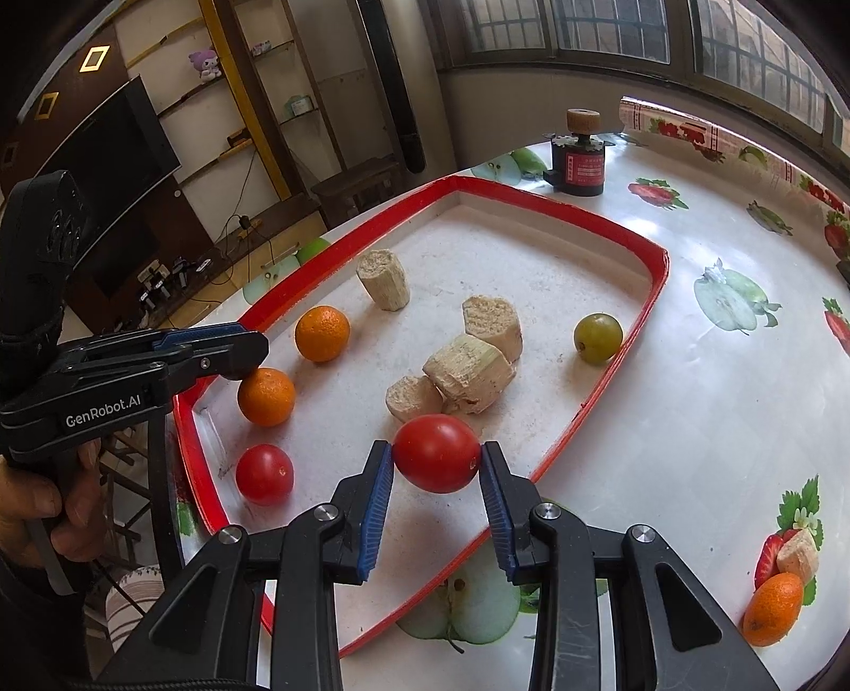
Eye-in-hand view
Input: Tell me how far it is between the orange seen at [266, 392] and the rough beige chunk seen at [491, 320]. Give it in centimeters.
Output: Straight line: 12.4 cm.
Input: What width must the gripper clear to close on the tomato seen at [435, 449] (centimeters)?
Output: Maybe 3.2 cm.
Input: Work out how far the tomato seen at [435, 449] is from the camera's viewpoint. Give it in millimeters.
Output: Roughly 108 mm.
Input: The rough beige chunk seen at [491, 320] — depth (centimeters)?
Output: Close to 15.7 cm.
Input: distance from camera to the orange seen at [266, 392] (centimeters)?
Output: Roughly 16.0 cm from the viewpoint.
